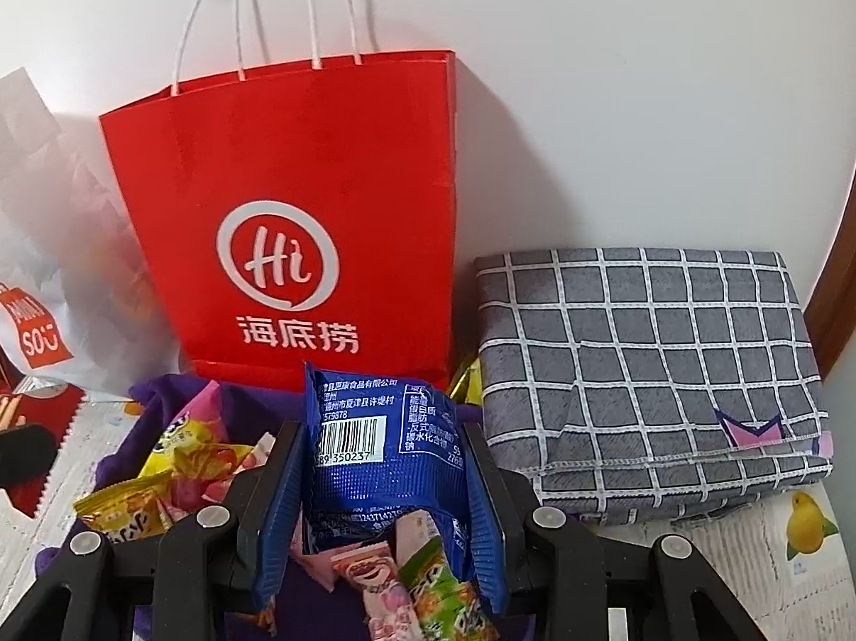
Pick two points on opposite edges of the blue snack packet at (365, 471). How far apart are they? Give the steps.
Actual span: about 3.9 cm
Opposite edges: (305, 470), (464, 474)
Span in the image = sqrt((464 - 305)^2 + (474 - 470)^2) = 159 px
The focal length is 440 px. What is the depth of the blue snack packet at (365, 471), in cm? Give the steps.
Distance = focal length * actual span / span in the image = 440 * 3.9 / 159 = 10.8 cm
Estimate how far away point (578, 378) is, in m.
0.299
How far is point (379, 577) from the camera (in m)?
0.217
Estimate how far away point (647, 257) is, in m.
0.343
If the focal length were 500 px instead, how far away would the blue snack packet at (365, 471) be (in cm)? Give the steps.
Distance = focal length * actual span / span in the image = 500 * 3.9 / 159 = 12.3 cm
